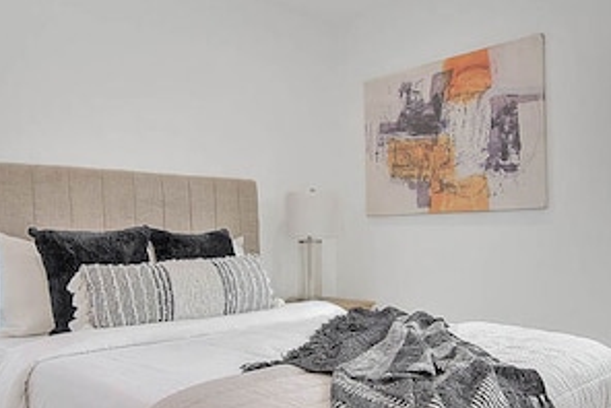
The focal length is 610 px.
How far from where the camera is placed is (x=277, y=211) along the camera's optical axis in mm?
4000

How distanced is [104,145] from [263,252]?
1.23 m

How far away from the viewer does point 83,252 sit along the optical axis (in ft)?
8.09

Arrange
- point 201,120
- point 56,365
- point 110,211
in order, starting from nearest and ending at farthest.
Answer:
point 56,365
point 110,211
point 201,120

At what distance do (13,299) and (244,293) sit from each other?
96cm

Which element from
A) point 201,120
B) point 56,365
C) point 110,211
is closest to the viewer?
point 56,365

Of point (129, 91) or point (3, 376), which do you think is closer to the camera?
point (3, 376)

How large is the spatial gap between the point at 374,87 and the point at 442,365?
9.27 ft

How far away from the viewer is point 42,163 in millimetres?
2885

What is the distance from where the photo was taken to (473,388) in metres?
1.41

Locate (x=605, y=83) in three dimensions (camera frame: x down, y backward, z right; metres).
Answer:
(-0.58, -3.08, 1.46)

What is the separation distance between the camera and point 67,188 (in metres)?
2.85

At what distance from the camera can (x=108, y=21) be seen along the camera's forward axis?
10.5ft

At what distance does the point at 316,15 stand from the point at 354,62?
41 cm

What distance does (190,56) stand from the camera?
356 centimetres

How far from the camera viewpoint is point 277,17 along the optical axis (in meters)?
4.06

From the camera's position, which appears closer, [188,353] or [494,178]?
[188,353]

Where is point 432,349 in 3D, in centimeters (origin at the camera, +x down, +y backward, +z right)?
(41, -166, 35)

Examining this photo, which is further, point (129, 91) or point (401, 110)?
point (401, 110)

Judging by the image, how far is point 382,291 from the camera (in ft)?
13.1

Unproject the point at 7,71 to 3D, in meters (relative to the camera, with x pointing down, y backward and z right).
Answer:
(-0.60, -2.82, -1.37)

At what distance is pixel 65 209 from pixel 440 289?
218cm

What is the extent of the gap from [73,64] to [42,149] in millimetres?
464
